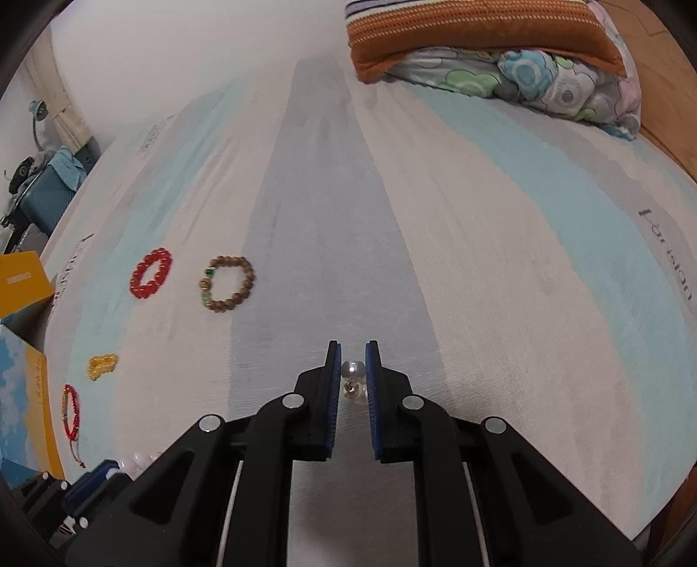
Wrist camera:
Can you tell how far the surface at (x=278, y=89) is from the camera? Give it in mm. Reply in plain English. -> The z-distance from the camera to the surface at (x=278, y=89) is 585 mm.
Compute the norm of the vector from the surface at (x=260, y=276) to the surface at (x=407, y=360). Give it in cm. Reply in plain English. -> The distance separating the surface at (x=260, y=276) and the surface at (x=407, y=360) is roughly 14.0 cm.
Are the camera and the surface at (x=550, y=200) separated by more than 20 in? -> No
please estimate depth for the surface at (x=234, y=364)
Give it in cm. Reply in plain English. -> The distance from the camera to the surface at (x=234, y=364) is 17.9 cm.
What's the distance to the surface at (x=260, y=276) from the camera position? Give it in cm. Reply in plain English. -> Looking through the camera, the surface at (x=260, y=276) is about 22.2 cm away.
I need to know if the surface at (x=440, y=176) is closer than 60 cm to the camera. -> Yes
